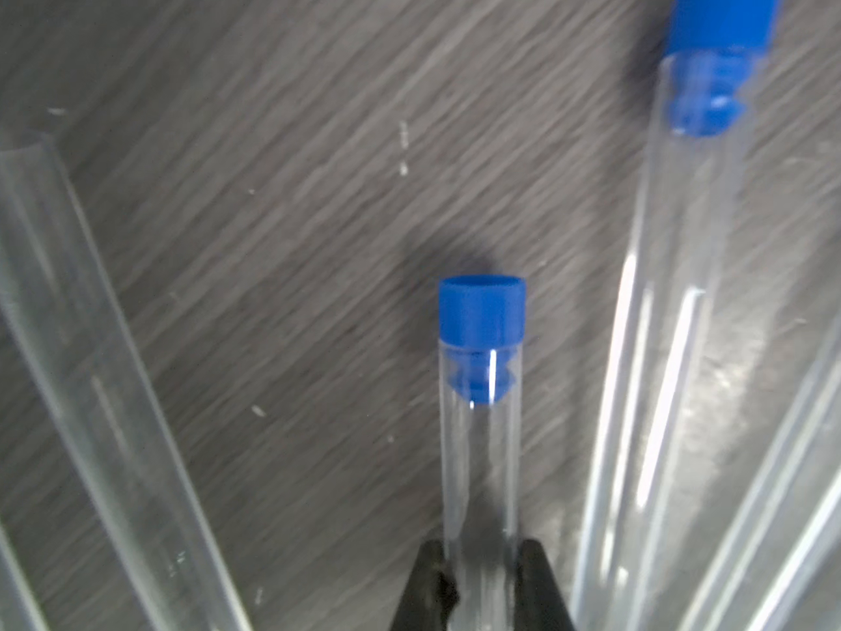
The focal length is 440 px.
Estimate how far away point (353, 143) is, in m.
0.082
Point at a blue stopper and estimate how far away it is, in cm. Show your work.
Location: (718, 37)
Edges: (667, 37), (755, 59)
Size in pixels = sqrt((755 - 667)^2 + (59 - 37)^2) = 91 px
Actual size: about 1.4 cm
Depth = focal length * actual size / size in pixels = 440 * 1.4 / 91 = 6.8 cm
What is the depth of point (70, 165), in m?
0.082
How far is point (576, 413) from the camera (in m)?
0.093
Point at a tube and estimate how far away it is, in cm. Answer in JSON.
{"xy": [2, 173], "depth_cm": 8.2}
